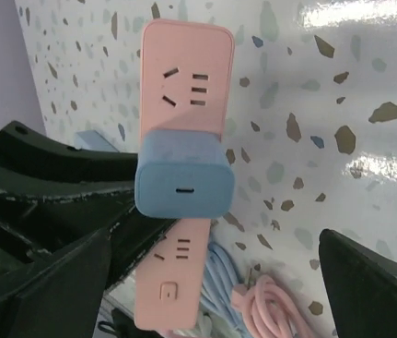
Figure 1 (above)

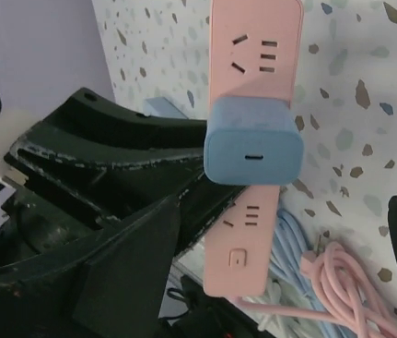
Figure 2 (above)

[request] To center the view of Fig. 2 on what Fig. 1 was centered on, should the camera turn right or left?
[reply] Right.
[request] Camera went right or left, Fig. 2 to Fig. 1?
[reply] Right.
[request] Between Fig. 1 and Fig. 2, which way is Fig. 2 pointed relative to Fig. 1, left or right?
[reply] Left.
